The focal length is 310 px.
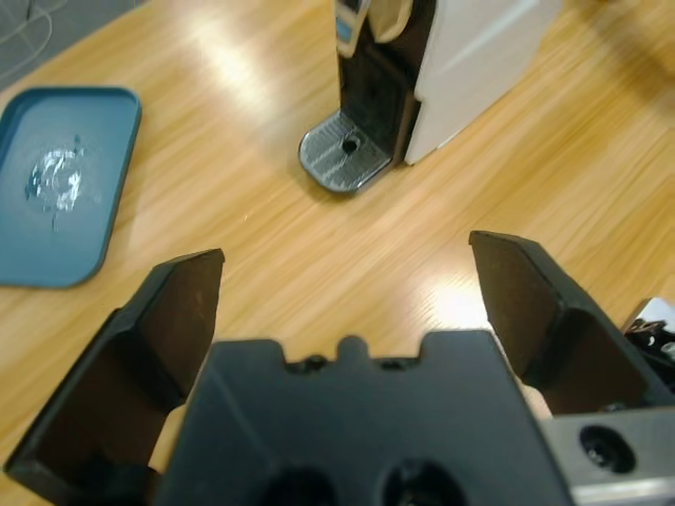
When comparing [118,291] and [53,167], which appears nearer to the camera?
[118,291]

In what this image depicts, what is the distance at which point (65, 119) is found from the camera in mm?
360

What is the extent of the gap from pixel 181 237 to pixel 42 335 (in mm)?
162

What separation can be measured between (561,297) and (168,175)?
0.39 metres

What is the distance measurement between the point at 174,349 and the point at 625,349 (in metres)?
0.11

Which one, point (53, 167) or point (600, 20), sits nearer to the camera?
point (53, 167)

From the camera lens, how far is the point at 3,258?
1.047ft

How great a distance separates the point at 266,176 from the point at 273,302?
142 millimetres

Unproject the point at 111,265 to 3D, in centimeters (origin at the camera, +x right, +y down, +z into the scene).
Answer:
(-24.0, -0.8, 32.1)

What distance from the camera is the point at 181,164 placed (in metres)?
0.35

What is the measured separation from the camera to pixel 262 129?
365mm

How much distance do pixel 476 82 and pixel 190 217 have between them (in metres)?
0.32

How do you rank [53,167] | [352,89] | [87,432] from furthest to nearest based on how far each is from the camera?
[53,167]
[352,89]
[87,432]

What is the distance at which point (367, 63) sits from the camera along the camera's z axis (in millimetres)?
253

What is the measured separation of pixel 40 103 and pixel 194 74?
18.9 cm

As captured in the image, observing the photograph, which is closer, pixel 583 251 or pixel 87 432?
pixel 87 432

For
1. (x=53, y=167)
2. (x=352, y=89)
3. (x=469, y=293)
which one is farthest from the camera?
(x=53, y=167)

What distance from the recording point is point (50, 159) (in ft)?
1.14

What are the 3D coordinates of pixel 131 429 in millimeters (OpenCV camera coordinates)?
(-50, 37, 73)

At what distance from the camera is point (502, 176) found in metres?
0.35

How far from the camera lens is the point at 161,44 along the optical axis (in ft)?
1.29

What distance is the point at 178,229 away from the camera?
33.2 centimetres

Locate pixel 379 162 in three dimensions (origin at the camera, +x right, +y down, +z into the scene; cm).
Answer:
(3.6, -11.6, 32.9)
